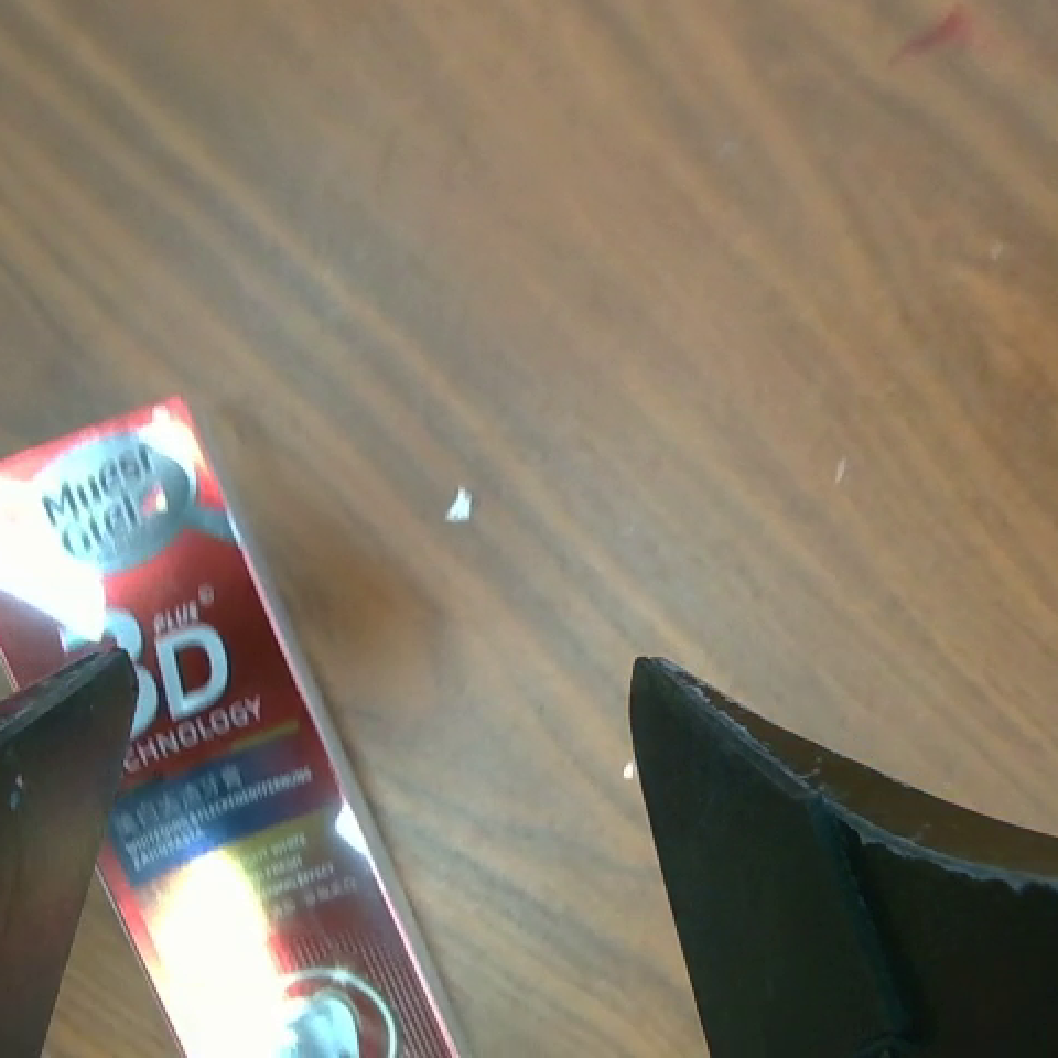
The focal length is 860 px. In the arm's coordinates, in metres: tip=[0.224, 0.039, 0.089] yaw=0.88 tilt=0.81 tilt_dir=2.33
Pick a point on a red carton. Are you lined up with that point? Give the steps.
Red carton: at (243, 860)
Spot straight below the gripper: (354, 619)
Error right in the picture ≈ -0.026 m
Error up in the picture ≈ -0.046 m
Picture right, in the arm's axes = (cos(yaw), sin(yaw)) = (cos(0.88), sin(0.88)) = (0.637, 0.771)
Picture up, in the arm's axes = (-sin(yaw), cos(yaw)) = (-0.771, 0.637)
Move = error right × picture right + error up × picture up = -0.026 × (0.637, 0.771) + (-0.046) × (-0.771, 0.637) = (0.019, -0.049) m
Target = tip + move = (0.224, 0.039) + (0.019, -0.049) = (0.243, -0.010) m
Length of the move = √(0.019² + (-0.049)²) = 0.053 m
Lined up (within 0.02 m)? 0.053 ≥ 0.02, so no
